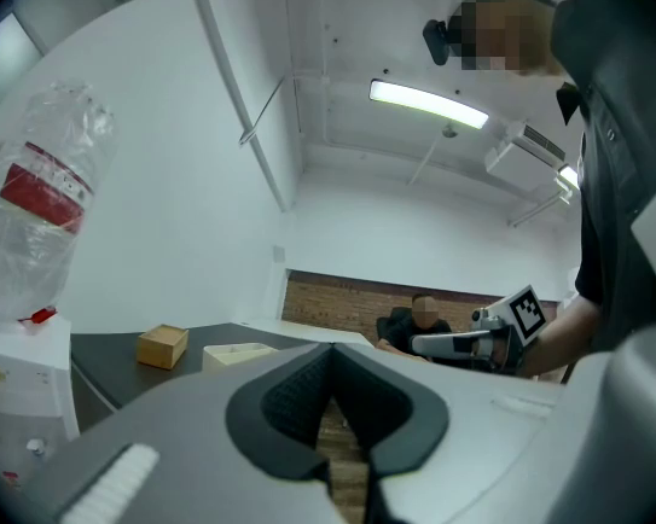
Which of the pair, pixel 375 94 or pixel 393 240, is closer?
pixel 375 94

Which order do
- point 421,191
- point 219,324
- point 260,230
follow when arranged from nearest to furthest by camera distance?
point 219,324 → point 260,230 → point 421,191

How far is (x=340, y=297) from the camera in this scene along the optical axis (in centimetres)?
231.6

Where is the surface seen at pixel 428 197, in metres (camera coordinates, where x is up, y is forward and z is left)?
(1.000, 2.510, -1.548)

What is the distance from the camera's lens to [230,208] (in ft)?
3.730

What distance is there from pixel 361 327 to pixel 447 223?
1971mm

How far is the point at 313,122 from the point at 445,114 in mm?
1546

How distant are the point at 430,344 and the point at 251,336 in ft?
3.715

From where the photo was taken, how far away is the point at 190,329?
2.783 feet

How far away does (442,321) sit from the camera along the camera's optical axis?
122.1cm

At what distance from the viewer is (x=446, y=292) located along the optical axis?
2.290m

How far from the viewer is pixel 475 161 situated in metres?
2.007

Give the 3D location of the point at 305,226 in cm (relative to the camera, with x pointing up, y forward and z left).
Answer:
(47.3, 237.2, 30.5)

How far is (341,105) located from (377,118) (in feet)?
1.555

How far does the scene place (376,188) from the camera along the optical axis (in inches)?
99.31

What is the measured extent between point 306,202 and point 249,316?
1.650 m

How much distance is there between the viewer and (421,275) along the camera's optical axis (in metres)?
2.240

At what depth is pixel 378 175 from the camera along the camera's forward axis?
8.491 feet

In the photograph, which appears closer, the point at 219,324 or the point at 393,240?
the point at 219,324

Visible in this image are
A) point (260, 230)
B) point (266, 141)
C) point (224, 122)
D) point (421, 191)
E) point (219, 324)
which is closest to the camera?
point (224, 122)

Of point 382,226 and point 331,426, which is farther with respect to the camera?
point 382,226

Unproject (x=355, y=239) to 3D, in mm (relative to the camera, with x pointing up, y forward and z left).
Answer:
(292, 2340, -361)

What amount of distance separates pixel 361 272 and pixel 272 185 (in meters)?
1.442
